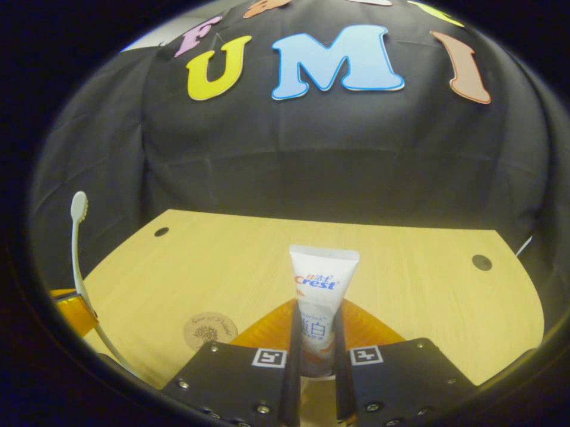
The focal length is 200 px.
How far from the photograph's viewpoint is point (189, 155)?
0.677 meters

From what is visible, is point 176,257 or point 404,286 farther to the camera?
point 176,257

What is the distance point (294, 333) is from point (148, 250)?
47.5cm

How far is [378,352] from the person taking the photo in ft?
0.184

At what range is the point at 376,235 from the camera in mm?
381

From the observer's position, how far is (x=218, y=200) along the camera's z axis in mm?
697

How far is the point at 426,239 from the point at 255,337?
40.7 centimetres

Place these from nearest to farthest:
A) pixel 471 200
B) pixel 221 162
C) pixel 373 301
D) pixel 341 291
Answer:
1. pixel 341 291
2. pixel 373 301
3. pixel 471 200
4. pixel 221 162

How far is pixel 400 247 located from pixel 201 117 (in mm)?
760

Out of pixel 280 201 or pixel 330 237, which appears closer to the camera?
pixel 330 237

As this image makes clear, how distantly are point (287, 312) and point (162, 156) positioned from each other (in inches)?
37.24

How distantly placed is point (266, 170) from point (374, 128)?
0.323m

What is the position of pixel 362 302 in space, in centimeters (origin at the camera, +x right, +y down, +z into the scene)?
(10.4, 13.6, 22.6)

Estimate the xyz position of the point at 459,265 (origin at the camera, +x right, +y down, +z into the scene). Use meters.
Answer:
(0.318, 0.100, 0.241)

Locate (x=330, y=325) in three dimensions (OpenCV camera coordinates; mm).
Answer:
(28, 84, 108)

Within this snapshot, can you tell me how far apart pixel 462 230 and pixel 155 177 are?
3.898 feet

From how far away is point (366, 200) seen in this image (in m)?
0.478

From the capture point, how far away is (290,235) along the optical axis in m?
0.414

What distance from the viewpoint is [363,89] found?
14.07 inches

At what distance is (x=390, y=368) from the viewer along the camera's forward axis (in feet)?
0.142

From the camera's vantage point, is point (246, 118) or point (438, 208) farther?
point (246, 118)

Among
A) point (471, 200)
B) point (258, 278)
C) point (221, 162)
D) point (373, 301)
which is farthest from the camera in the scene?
point (221, 162)

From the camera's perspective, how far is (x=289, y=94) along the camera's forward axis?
44.2 cm
